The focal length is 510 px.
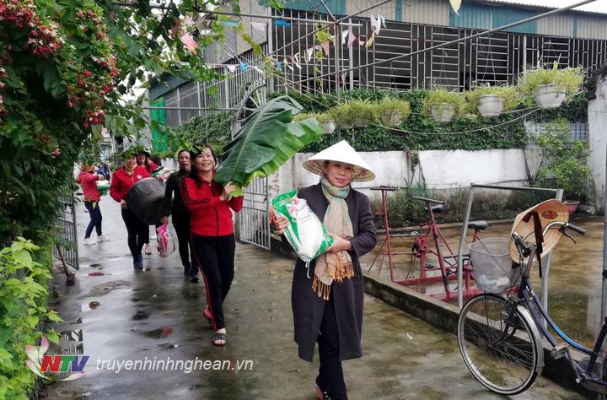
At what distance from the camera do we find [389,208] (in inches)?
448

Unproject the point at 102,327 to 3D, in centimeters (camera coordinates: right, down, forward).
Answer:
(-202, 128, 508)

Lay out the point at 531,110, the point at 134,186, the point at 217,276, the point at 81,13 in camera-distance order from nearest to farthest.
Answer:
the point at 81,13 < the point at 217,276 < the point at 134,186 < the point at 531,110

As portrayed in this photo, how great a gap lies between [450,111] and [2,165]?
21.5 ft

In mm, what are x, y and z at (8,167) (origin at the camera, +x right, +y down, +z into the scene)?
(-1402, -154, 2404)

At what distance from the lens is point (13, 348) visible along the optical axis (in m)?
1.97

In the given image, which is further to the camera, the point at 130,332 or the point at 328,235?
the point at 130,332

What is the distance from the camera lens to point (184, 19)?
4.23 m

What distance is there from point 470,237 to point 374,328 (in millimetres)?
5564

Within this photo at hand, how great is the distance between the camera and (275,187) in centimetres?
958

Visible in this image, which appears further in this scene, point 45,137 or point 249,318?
point 249,318

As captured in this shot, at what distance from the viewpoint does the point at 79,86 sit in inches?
89.7

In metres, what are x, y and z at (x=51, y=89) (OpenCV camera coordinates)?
(-1.14, -0.50, 2.29)

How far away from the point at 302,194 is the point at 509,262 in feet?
4.97

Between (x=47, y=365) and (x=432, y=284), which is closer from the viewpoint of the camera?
(x=47, y=365)

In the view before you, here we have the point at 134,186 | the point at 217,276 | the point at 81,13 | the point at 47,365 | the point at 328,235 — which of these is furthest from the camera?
the point at 134,186

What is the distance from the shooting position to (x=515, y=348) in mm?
3578

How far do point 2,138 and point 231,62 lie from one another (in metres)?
10.9

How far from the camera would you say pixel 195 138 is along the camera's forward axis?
48.3 feet

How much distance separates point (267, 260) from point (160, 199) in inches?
91.1

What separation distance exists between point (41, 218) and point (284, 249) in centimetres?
454

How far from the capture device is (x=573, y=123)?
13.2m

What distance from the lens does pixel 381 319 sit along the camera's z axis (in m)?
5.20
